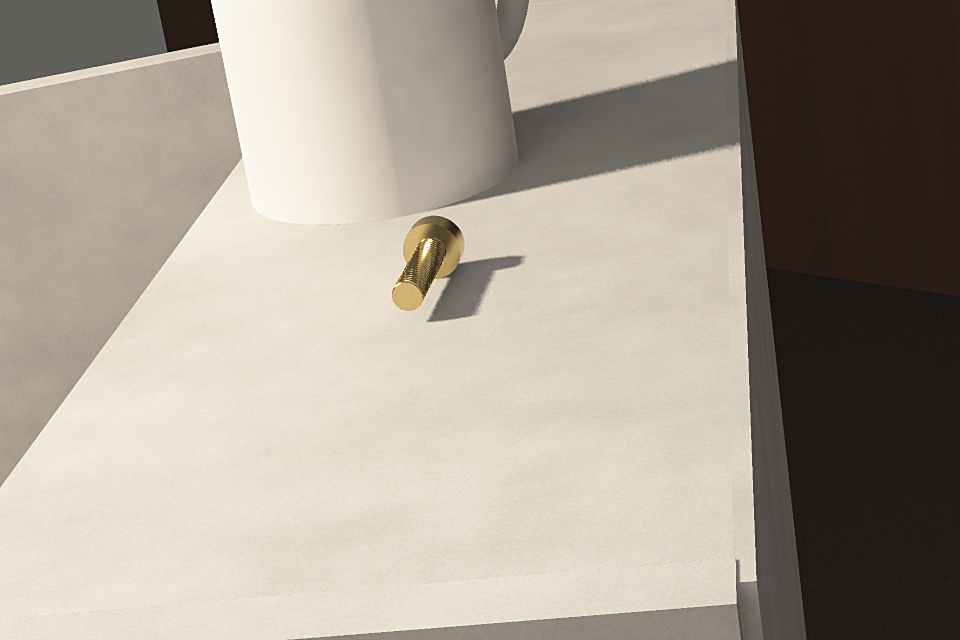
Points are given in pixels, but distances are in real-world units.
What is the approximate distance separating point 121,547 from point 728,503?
121 mm

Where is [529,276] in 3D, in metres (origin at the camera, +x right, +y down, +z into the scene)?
(0.013, -0.011, 0.520)

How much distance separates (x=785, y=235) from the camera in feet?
15.261

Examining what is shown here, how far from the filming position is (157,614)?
37.6 centimetres

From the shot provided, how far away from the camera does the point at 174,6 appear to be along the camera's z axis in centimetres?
589.8

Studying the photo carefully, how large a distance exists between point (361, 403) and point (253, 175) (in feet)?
0.532

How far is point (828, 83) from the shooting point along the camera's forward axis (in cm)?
441.6

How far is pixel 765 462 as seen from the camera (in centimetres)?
50.6

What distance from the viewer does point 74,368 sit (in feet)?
2.837

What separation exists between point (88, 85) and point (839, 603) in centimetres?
259.0

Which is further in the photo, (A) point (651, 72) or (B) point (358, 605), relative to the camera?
(A) point (651, 72)

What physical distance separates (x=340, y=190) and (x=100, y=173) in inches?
11.23

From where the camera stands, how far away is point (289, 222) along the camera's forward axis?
0.594m

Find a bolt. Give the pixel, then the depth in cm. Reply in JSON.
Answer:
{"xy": [427, 259], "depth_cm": 51.1}

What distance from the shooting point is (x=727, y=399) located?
16.89 inches

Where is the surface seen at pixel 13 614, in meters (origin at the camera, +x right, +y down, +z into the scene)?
(-0.089, 0.056, 0.386)

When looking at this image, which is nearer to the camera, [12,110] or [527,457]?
[527,457]

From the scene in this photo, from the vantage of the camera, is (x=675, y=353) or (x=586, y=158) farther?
(x=586, y=158)
